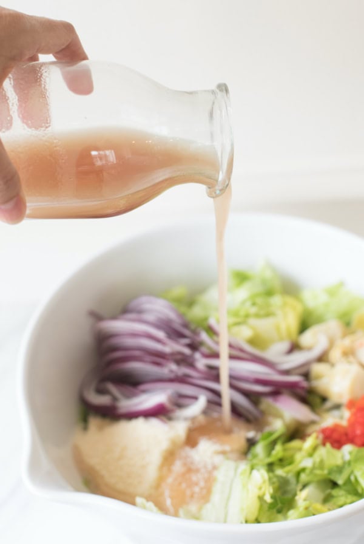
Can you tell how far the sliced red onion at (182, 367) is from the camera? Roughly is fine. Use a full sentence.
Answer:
The depth of the sliced red onion at (182, 367) is 56 centimeters.
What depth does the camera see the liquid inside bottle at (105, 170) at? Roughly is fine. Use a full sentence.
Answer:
The liquid inside bottle at (105, 170) is at a depth of 44 centimeters.
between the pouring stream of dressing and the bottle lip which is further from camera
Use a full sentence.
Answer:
Given the pouring stream of dressing and the bottle lip, the farther one from the lens is the pouring stream of dressing.
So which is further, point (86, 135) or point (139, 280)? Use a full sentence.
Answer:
Of point (86, 135) and point (139, 280), the more distant from the viewpoint is point (139, 280).
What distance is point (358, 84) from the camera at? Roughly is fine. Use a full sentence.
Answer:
The distance between the lens and point (358, 84) is 63 centimeters.
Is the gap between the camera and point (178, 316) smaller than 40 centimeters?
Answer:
no
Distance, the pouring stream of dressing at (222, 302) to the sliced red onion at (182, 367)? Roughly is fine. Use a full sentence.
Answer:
From the pouring stream of dressing at (222, 302) to the sliced red onion at (182, 367) it is 6 centimeters.
